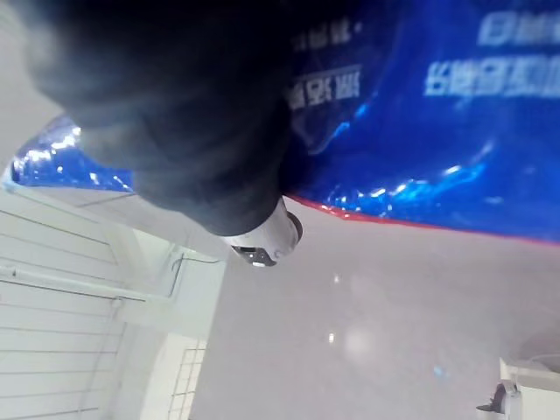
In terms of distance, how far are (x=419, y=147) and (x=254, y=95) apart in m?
0.042

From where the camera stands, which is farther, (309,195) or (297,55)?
(309,195)

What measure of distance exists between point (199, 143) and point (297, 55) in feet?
0.103

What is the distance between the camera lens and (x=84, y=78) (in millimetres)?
46

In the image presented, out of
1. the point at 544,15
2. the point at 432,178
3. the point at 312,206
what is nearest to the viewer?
the point at 544,15

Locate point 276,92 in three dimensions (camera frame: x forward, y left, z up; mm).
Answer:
(63, -1, 30)

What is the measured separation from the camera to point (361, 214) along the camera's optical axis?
0.082 metres

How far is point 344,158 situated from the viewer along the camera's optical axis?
75mm

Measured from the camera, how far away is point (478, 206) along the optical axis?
67 millimetres

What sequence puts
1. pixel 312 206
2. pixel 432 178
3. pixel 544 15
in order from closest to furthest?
pixel 544 15 → pixel 432 178 → pixel 312 206

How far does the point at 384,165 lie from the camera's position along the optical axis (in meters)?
0.071

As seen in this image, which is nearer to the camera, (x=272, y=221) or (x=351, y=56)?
(x=351, y=56)

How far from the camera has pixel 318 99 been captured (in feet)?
0.222

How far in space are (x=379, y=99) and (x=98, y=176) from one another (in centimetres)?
13.6

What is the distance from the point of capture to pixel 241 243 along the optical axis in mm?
94

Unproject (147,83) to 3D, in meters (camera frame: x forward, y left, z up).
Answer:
(0.047, 0.022, 0.024)

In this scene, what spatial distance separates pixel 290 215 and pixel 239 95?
0.197ft

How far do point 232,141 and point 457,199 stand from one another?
58 millimetres

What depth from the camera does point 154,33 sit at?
0.135ft

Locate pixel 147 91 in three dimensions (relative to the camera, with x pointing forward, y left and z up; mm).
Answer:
(48, 23, 24)

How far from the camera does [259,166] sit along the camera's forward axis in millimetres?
72
